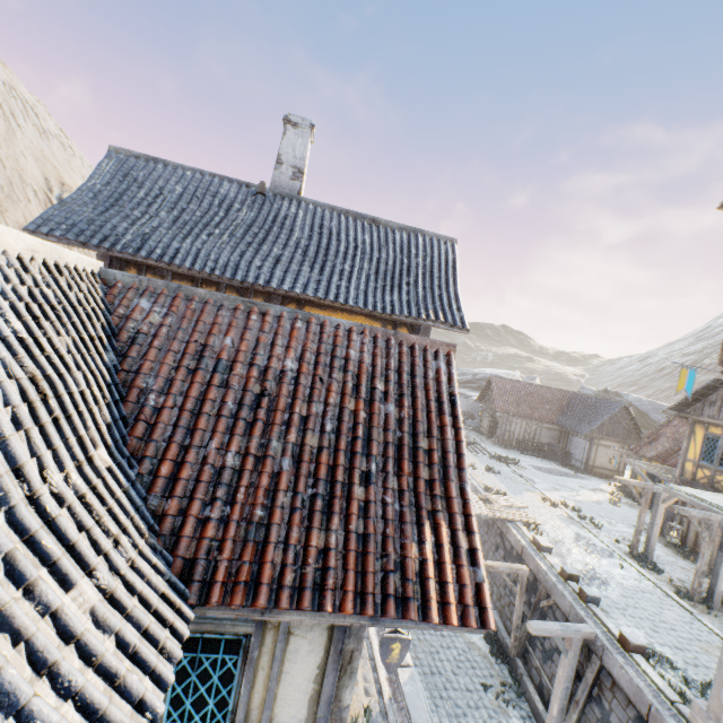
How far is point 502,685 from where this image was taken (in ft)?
36.3

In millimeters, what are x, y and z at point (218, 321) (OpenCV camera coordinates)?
(-2066, -580, 5227)

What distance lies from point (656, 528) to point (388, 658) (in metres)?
15.5

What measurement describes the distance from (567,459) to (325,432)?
103ft

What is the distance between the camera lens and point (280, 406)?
185 inches

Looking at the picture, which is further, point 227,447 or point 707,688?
point 707,688

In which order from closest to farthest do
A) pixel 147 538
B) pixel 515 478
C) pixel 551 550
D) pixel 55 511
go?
1. pixel 55 511
2. pixel 147 538
3. pixel 551 550
4. pixel 515 478

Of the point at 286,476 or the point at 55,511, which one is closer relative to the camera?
the point at 55,511

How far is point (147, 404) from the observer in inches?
169

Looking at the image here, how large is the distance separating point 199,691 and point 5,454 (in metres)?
3.21

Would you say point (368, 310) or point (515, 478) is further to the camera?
point (515, 478)

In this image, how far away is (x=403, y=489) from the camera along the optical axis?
4.50m

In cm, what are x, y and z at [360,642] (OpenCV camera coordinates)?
(-1, 323, 416)

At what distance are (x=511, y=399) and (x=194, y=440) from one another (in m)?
33.1

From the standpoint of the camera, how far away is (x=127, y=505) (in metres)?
3.38

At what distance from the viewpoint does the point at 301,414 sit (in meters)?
4.76

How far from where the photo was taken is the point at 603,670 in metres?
8.98

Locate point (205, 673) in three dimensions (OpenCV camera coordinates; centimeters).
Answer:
(-165, 329, 380)

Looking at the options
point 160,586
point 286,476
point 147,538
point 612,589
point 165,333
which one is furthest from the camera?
point 612,589

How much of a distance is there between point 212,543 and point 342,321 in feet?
11.5

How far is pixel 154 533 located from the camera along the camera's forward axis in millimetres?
3551

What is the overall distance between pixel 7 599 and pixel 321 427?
3.10 meters

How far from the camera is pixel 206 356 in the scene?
4.85 metres
